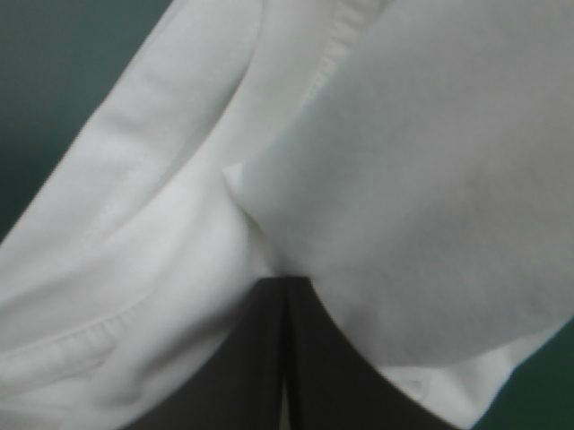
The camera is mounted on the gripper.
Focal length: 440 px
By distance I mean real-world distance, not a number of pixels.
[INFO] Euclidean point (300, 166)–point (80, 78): 5.9 cm
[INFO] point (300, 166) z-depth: 12.2 cm
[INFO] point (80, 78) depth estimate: 10.9 cm
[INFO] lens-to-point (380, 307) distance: 13.3 cm
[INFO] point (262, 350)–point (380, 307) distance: 6.2 cm
